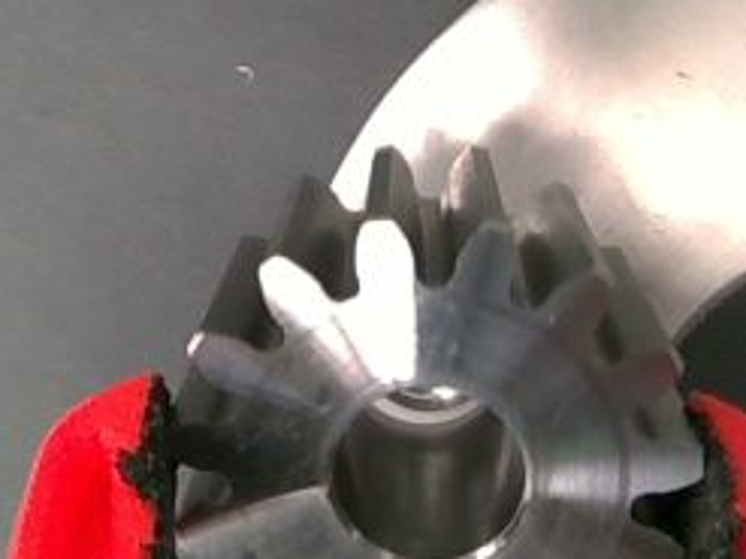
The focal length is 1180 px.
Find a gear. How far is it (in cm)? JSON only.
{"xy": [487, 512], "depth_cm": 9.0}
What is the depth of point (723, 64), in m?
0.132
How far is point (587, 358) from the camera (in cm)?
8.6
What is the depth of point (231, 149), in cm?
14.5
